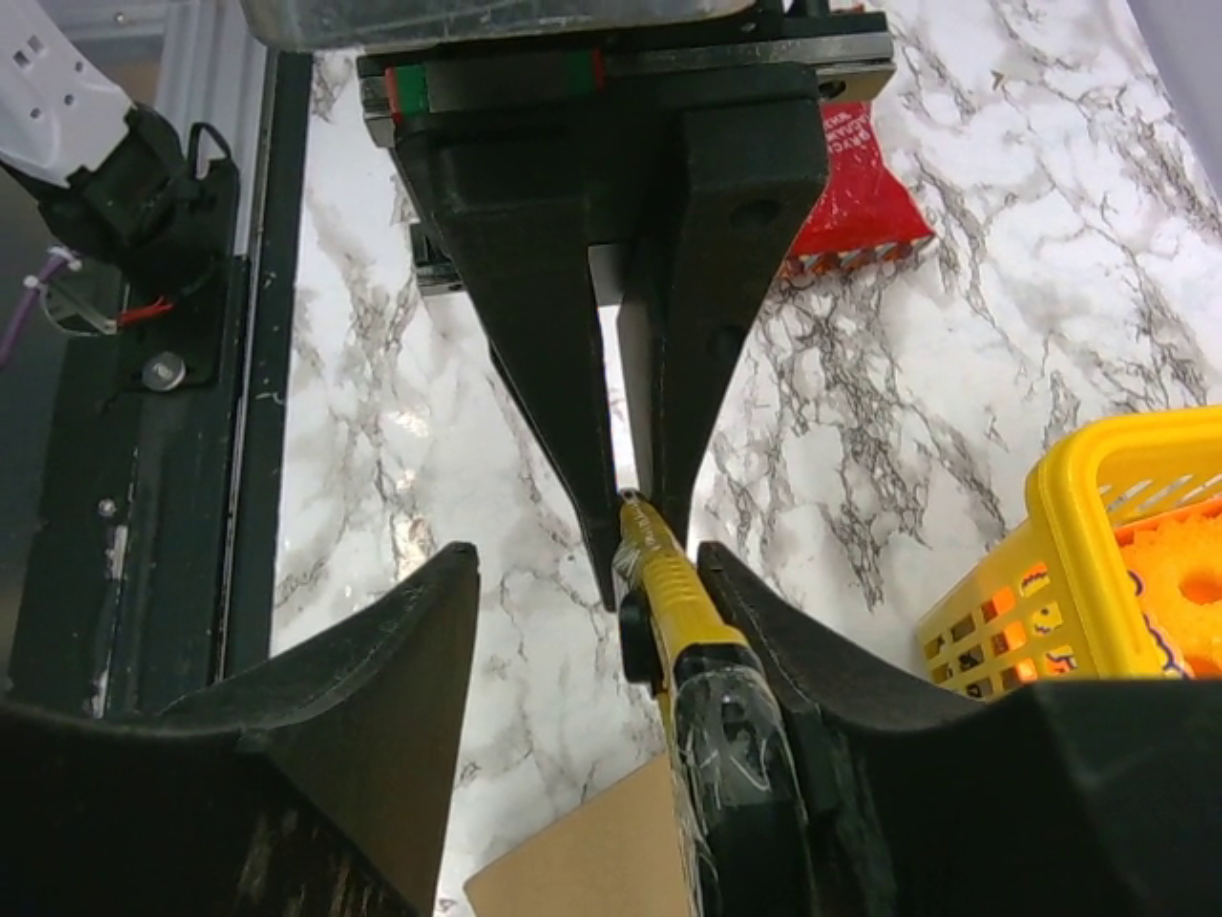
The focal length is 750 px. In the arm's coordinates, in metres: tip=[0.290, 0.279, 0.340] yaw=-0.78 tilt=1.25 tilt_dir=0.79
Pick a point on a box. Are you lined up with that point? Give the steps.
Box: pixel (608, 860)
Spot straight below the gripper: (602, 693)
Gap right in the image ≈ 0.004 m
Gap up in the image ≈ -0.085 m
Image right, in the arm's axes = (cos(yaw), sin(yaw)) = (cos(-0.78), sin(-0.78)) = (0.711, -0.703)
Image up, in the arm's axes = (-sin(yaw), cos(yaw)) = (0.703, 0.711)
Move = gap right × image right + gap up × image up = 0.004 × (0.711, -0.703) + (-0.085) × (0.703, 0.711) = (-0.057, -0.063) m
Target = tip + move = (0.290, 0.279) + (-0.057, -0.063) = (0.233, 0.216) m
Length of the move = √((-0.057)² + (-0.063)²) = 0.085 m
Lined up (within 0.02 m)? 0.085 ≥ 0.02, so no
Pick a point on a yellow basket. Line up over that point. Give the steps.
Yellow basket: pixel (1003, 639)
Spot straight below the gripper: (602, 693)
Gap right in the image ≈ 0.180 m
Gap up in the image ≈ 0.010 m
Image right, in the arm's axes = (cos(yaw), sin(yaw)) = (cos(-0.78), sin(-0.78)) = (0.711, -0.703)
Image up, in the arm's axes = (-sin(yaw), cos(yaw)) = (0.703, 0.711)
Move = gap right × image right + gap up × image up = 0.180 × (0.711, -0.703) + 0.010 × (0.703, 0.711) = (0.135, -0.119) m
Target = tip + move = (0.290, 0.279) + (0.135, -0.119) = (0.425, 0.160) m
Length of the move = √(0.135² + (-0.119)²) = 0.180 m
Lined up to begin with (within 0.02 m)? 0.180 ≥ 0.02, so no
